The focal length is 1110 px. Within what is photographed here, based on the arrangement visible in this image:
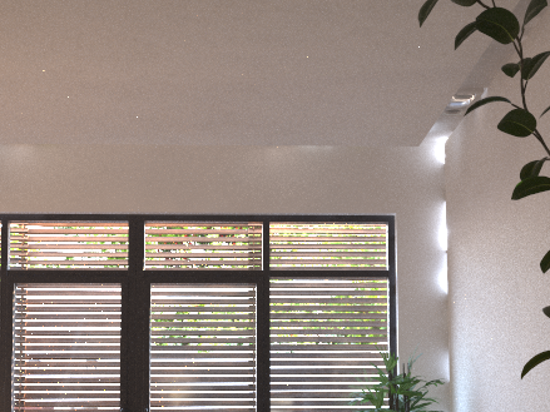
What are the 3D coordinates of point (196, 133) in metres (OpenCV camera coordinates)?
(-0.64, -0.58, 9.11)

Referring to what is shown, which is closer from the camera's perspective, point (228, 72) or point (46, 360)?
point (228, 72)

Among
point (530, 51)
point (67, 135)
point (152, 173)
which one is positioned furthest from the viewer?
point (152, 173)

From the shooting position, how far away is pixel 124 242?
9.80m

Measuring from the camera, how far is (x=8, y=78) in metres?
7.70

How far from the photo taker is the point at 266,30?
22.4 ft

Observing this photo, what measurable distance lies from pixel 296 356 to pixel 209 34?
145 inches

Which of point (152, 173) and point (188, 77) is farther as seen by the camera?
point (152, 173)

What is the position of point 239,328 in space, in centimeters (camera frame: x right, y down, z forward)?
(-31, 108, 969)

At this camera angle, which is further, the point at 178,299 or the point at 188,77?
the point at 178,299

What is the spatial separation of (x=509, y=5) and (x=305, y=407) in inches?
173

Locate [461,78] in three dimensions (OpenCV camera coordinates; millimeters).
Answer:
(1283, -871, 7748)

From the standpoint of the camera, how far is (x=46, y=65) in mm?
7450

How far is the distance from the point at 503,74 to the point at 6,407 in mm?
4932

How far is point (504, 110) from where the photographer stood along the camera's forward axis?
25.8 feet

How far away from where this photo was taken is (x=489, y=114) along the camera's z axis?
8285 millimetres

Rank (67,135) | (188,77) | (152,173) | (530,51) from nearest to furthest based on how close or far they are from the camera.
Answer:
(530,51)
(188,77)
(67,135)
(152,173)

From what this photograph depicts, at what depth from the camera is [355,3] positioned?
6419 mm

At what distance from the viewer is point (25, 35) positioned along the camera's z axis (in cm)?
690

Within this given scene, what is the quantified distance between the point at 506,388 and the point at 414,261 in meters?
2.29

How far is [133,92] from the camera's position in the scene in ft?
26.3

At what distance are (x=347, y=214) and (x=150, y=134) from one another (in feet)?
6.27

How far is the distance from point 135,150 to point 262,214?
1.24 metres
